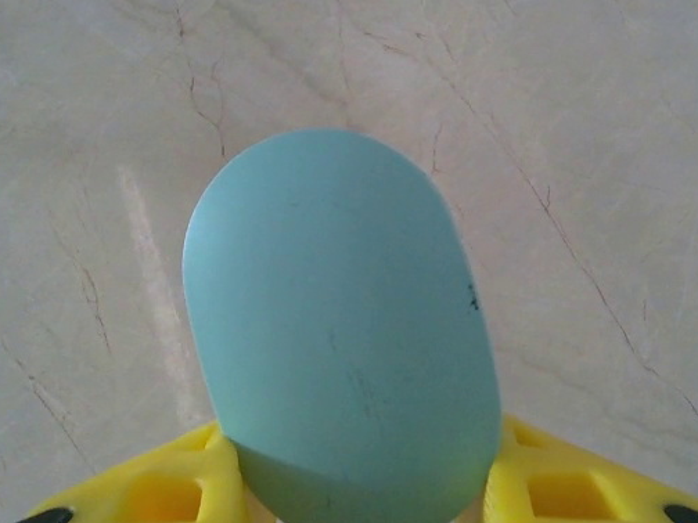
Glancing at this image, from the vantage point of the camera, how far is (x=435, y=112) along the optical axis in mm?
188

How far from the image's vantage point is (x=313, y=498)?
0.217 ft

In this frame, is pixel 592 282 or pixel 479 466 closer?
pixel 479 466

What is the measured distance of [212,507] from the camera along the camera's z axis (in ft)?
0.21

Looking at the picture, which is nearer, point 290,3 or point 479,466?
point 479,466

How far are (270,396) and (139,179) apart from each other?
15.0 centimetres

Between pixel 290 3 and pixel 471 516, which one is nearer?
pixel 471 516

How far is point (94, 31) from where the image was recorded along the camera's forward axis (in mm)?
208

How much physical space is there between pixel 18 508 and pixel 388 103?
0.19 meters

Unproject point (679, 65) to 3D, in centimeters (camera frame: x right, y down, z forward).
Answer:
(11.1, -6.6, 17.9)

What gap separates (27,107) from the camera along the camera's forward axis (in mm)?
208

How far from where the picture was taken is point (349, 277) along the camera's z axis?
72mm

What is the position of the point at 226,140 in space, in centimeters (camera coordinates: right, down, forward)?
(-4.4, -4.4, 19.7)

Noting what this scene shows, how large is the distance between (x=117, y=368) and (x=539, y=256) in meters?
0.15

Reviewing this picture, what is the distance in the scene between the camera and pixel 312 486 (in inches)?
2.85

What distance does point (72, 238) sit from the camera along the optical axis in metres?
0.20

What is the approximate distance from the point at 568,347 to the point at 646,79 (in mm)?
94
